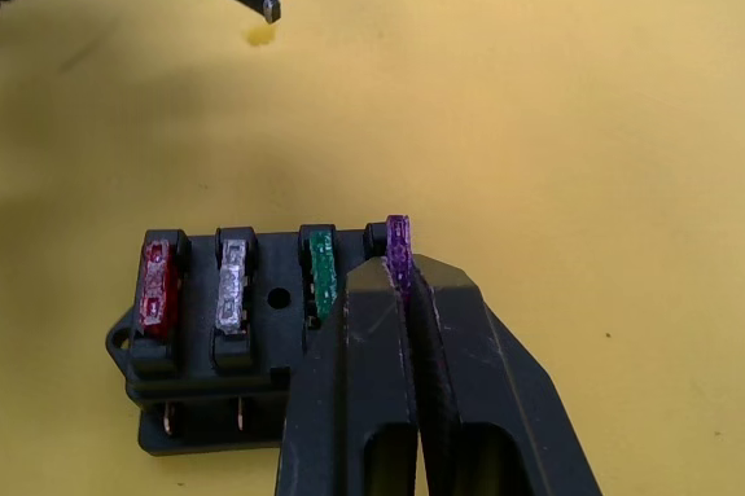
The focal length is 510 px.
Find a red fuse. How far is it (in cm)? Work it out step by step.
Location: (160, 276)
Edge pixels: (158, 241), (158, 337)
Size in the image = 337 - 241 = 96 px
Real size ≈ 2.1 cm
Depth = focal length * real size / size in the image = 510 * 2.1 / 96 = 11.2 cm
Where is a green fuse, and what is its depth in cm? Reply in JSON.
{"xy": [323, 270], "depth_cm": 11.5}
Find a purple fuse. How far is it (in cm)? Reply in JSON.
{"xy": [398, 250], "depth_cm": 10.4}
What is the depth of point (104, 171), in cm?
14.3
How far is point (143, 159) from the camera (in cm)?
14.6
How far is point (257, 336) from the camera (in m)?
0.114
